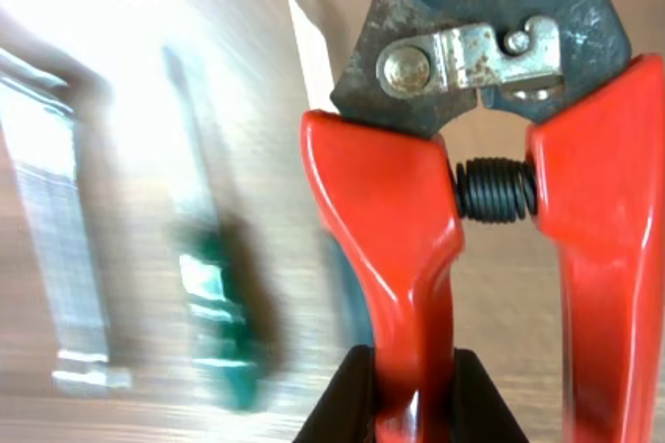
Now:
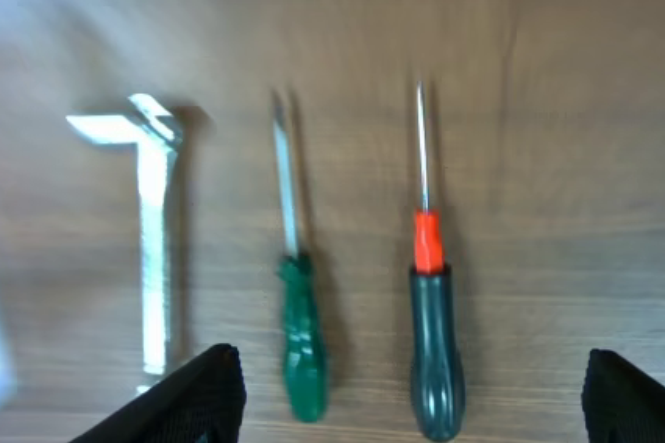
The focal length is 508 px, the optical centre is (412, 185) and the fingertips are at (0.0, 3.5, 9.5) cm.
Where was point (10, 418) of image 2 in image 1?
out of view
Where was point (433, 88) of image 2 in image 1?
out of view
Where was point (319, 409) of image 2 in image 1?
[249, 394]
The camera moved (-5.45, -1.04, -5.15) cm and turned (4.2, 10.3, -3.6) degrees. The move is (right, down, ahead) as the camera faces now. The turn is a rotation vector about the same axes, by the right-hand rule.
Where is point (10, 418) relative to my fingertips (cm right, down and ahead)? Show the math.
Match in image 1: out of view, so can't triangulate
Depth ≈ 23.4 cm
Right of the camera ≈ -18.8 cm
Down from the camera ≈ 10.9 cm
Offset = (right, down, depth) - fingertips = (-18.8, 10.9, 23.4) - (0.0, 3.5, 9.5) = (-18.8, 7.4, 13.9) cm
Between the fingers? no
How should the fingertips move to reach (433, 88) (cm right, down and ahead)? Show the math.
Match in image 1: out of view, so can't triangulate
Depth ≈ 19.7 cm
Right of the camera = (x - centre x) × depth / focal length = (433 - 412) × 19.7 / 508 = 0.8 cm
Down from the camera = (y - centre y) × depth / focal length = (88 - 185) × 19.7 / 508 = -3.8 cm
Offset = (right, down, depth) - fingertips = (0.8, -3.8, 19.7) - (0.0, 3.5, 9.5) = (0.8, -7.3, 10.2) cm
Between the fingers? no
